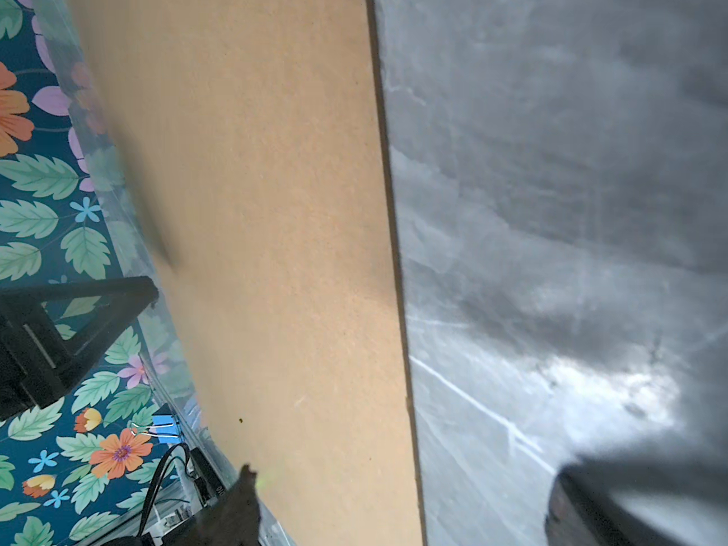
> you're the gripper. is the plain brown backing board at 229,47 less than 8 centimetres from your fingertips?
no
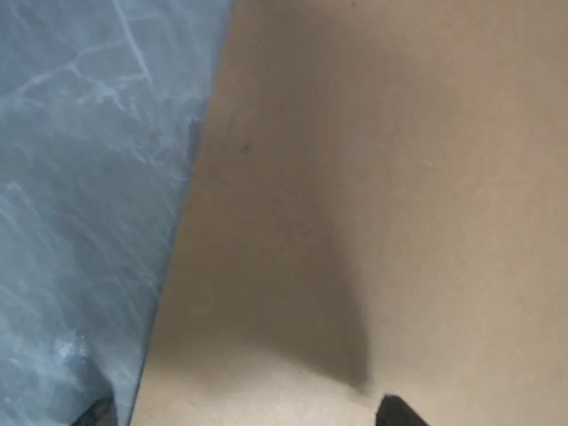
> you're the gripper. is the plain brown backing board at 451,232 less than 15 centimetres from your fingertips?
yes
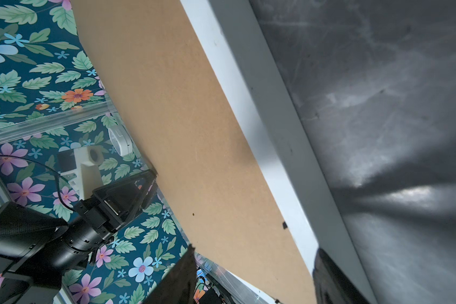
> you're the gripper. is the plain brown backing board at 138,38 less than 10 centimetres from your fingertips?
no
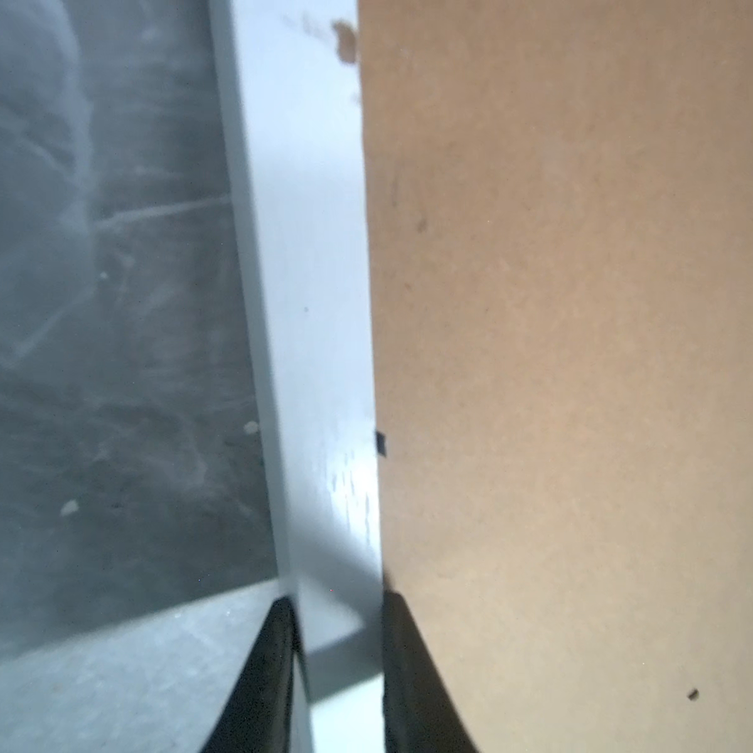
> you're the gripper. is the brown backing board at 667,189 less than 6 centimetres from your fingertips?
no
